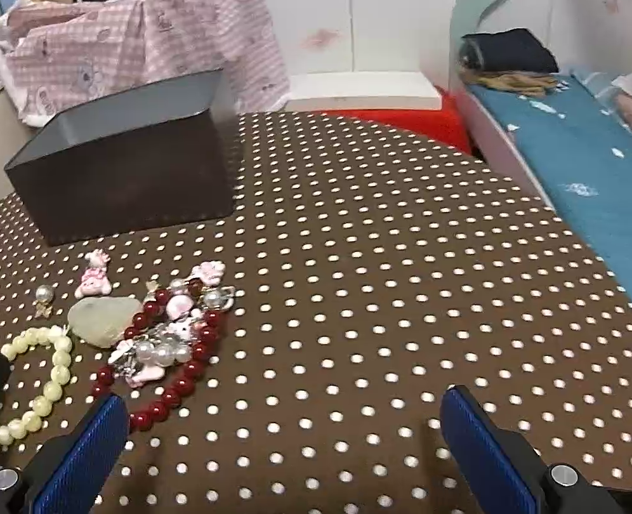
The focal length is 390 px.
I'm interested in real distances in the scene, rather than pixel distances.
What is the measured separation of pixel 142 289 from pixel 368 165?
0.167m

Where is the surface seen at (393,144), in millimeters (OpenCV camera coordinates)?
(59, -85, 286)

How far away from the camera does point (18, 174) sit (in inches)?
7.49

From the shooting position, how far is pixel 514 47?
3.533ft

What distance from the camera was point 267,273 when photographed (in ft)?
0.644

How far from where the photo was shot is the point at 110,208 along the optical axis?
0.219 metres

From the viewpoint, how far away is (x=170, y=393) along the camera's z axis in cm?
14.2

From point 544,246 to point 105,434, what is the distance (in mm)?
225

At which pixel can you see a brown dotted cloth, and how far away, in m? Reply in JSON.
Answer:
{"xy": [382, 279], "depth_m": 0.188}

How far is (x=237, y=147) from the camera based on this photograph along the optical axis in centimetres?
27.2

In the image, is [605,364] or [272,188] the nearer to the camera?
[605,364]

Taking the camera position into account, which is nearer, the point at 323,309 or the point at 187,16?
the point at 323,309

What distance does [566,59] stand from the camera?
124.3 cm

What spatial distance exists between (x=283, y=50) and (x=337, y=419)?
150.3 cm

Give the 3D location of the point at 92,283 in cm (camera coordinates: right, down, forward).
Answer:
(-12.3, 1.3, 19.2)

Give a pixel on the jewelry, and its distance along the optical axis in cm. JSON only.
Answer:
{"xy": [159, 329], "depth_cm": 16.3}

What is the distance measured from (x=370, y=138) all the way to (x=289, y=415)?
0.223 meters

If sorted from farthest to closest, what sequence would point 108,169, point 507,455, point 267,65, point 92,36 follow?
1. point 267,65
2. point 92,36
3. point 108,169
4. point 507,455

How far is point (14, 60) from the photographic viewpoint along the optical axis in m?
0.663
